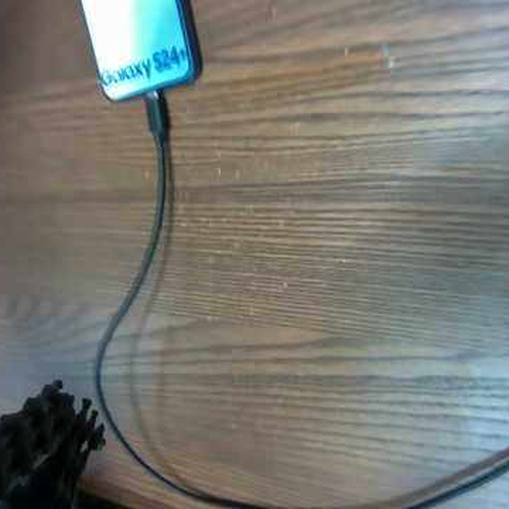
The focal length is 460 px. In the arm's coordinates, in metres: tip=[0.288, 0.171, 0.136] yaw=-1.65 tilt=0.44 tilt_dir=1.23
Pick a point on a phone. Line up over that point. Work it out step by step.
Phone: pixel (142, 30)
Spot straight below the gripper: (447, 239)
Error right in the image ≈ -0.177 m
Error up in the image ≈ 0.101 m
Image right, in the arm's axes = (cos(yaw), sin(yaw)) = (cos(-1.65), sin(-1.65)) = (-0.079, -0.997)
Image up, in the arm's axes = (-sin(yaw), cos(yaw)) = (0.997, -0.079)
Move = error right × image right + error up × image up = -0.177 × (-0.079, -0.997) + 0.101 × (0.997, -0.079) = (0.115, 0.168) m
Goal = tip + move = (0.288, 0.171) + (0.115, 0.168) = (0.403, 0.339) m
Distance to move = √(0.115² + 0.168²) = 0.204 m
Lined up to begin with (within 0.02 m)? 0.204 ≥ 0.02, so no
